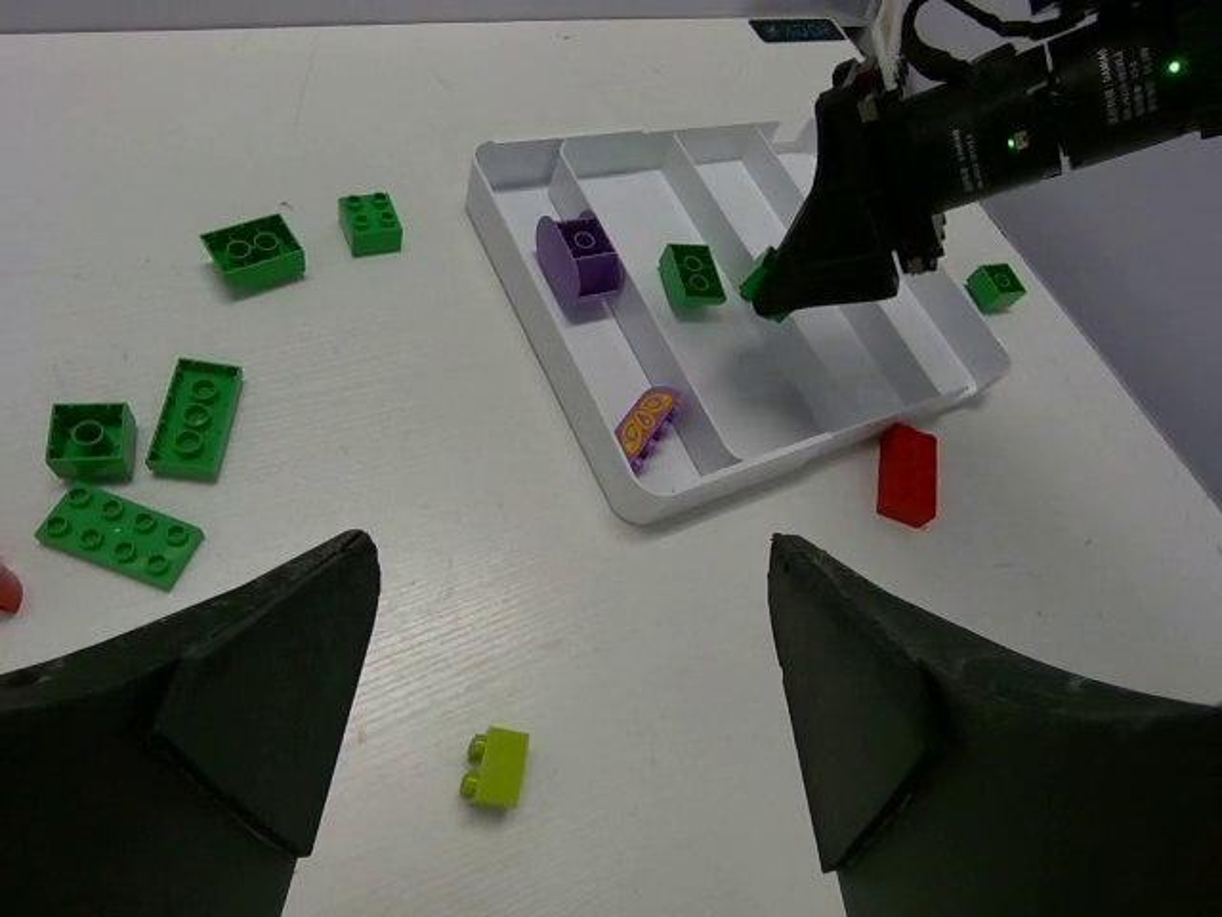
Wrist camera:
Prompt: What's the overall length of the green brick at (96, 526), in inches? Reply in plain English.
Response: The physical length of the green brick at (96, 526) comes to roughly 2.5 inches.

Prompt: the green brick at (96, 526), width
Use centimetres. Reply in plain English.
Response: The real-world width of the green brick at (96, 526) is close to 3.3 centimetres.

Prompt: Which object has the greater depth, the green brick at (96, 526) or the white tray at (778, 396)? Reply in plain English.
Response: Comparing the green brick at (96, 526) with the white tray at (778, 396), the object at greater depth is the white tray.

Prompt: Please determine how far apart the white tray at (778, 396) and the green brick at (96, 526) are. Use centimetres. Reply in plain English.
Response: The vector from the white tray at (778, 396) to the green brick at (96, 526) has a length of 40.0 centimetres.

